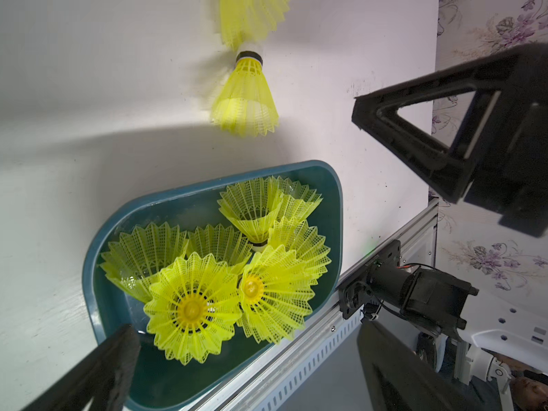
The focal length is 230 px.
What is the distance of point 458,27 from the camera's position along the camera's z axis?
519 mm

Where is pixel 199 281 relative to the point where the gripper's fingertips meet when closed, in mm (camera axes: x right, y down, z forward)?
(-53, 10, 92)

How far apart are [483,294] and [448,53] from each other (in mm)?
474

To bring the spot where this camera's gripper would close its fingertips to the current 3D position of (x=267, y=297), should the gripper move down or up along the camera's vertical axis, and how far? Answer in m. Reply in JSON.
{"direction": "down", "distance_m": 0.029}

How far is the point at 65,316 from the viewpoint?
168mm

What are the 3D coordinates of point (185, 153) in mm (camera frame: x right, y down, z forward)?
(-83, -46, 206)

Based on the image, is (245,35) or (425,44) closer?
(245,35)

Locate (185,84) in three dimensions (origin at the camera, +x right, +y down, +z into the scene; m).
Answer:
(-0.079, -0.101, 0.196)

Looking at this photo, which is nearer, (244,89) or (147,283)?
(147,283)

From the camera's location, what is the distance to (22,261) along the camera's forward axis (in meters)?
0.146

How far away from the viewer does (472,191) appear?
0.126 metres

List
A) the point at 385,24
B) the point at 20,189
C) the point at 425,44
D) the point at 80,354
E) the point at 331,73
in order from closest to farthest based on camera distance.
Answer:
the point at 20,189 → the point at 80,354 → the point at 331,73 → the point at 385,24 → the point at 425,44

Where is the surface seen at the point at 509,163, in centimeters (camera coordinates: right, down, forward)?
(10.2, -1.7, 11.1)

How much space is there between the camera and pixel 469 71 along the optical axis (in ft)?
0.395

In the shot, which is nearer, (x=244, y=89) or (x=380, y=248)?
(x=244, y=89)

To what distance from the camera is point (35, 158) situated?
0.142m

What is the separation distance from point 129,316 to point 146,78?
7.65 inches

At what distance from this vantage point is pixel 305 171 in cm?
24.4

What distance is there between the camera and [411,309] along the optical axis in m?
0.403

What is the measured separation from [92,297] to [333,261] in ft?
0.798

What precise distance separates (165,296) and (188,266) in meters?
0.025

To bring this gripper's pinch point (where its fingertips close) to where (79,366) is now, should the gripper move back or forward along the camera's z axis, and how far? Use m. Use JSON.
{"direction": "back", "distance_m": 0.029}

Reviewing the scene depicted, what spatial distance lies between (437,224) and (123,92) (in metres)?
0.769

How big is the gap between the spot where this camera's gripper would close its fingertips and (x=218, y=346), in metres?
0.090

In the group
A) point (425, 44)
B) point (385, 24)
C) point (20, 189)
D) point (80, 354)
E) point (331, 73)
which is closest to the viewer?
point (20, 189)

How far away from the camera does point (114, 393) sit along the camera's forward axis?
3.02 inches

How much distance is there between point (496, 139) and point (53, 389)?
0.184 metres
